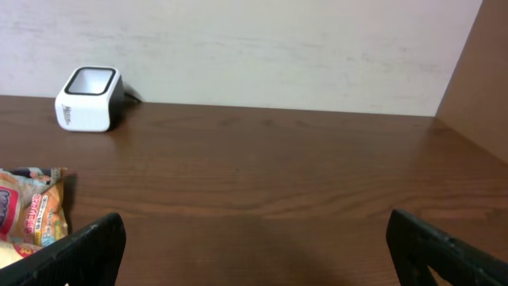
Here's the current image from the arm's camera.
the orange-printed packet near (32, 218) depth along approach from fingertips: 127 millimetres
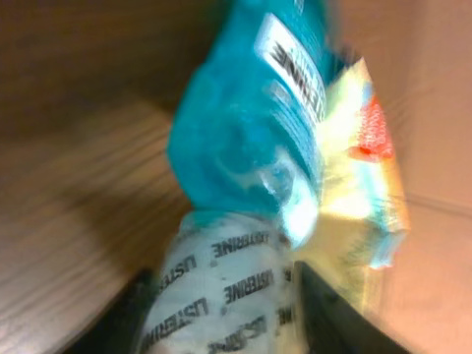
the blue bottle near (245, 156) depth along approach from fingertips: 33 millimetres
